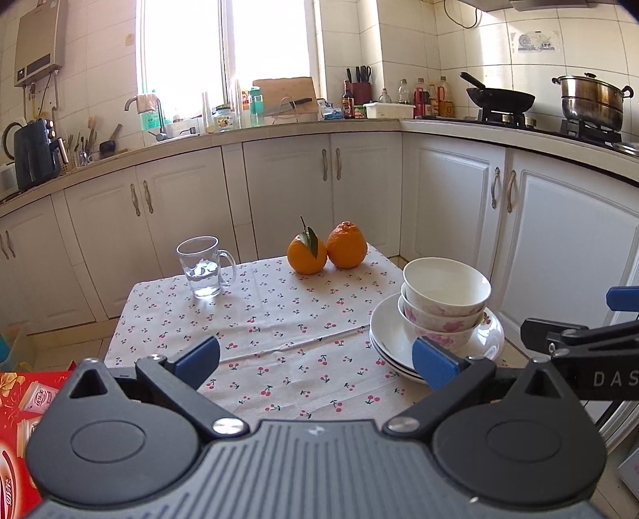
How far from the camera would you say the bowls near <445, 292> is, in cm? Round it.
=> 36 centimeters
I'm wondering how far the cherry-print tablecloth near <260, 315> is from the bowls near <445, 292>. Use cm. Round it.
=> 29 centimeters
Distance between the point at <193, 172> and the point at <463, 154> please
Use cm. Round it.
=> 106 centimeters
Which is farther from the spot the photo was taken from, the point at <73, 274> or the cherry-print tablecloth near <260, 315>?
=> the point at <73, 274>
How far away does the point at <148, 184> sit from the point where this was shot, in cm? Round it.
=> 105 centimeters
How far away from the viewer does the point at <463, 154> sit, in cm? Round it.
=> 96 centimeters
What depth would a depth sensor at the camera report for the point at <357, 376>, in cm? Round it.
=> 35 centimeters
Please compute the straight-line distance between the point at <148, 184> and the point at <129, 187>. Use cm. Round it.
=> 8 centimeters
